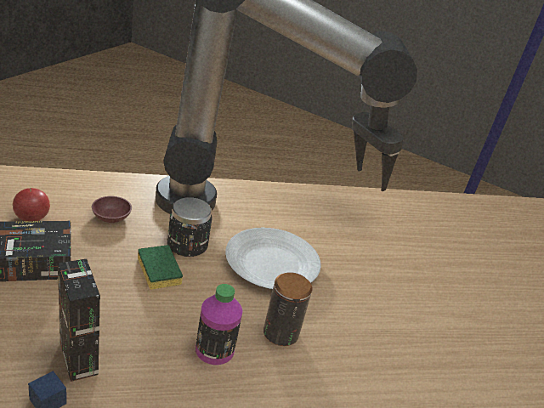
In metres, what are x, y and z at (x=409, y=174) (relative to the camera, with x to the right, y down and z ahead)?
(0.855, -0.183, 3.655)

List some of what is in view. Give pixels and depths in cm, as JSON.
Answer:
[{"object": "jar", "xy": [189, 227], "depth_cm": 115.3}, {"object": "bowl", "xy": [111, 208], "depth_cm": 128.0}]

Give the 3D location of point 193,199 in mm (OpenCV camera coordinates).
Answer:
(-161, -10, 1202)

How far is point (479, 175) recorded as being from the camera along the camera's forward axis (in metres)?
3.002

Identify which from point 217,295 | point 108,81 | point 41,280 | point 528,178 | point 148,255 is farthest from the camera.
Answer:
point 108,81

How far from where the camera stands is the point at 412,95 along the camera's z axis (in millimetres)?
3759

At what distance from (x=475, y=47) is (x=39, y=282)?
307.7 cm

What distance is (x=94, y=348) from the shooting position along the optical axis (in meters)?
0.885

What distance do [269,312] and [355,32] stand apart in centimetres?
54.5

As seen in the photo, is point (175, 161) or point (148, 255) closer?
point (148, 255)

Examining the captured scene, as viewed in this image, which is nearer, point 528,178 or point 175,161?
point 175,161

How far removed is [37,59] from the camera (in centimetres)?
393.0

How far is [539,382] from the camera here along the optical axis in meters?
1.081

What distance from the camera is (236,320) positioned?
3.086 ft

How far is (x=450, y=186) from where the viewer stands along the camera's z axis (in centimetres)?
362.2

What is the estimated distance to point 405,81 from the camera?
1.122 meters

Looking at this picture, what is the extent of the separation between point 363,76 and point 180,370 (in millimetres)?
627

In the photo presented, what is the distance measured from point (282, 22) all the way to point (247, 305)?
53.4 cm
